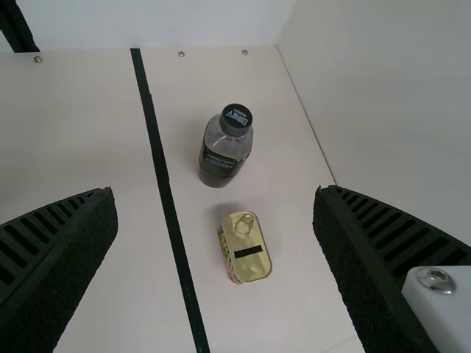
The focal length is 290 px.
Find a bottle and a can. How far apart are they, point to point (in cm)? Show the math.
Bottle: at (226, 146), depth: about 37.4 cm
Can: at (241, 237), depth: about 41.6 cm
Gap across the image: about 12.7 cm
Depth gap = 41.6 - 37.4 = 4.2 cm
Distance = sqrt(gap across the image^2 + depth gap^2) = sqrt(12.7^2 + 4.2^2) = 13.4 cm
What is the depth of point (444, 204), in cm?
36.7
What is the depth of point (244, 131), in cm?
35.4
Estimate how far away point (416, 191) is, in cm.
40.1
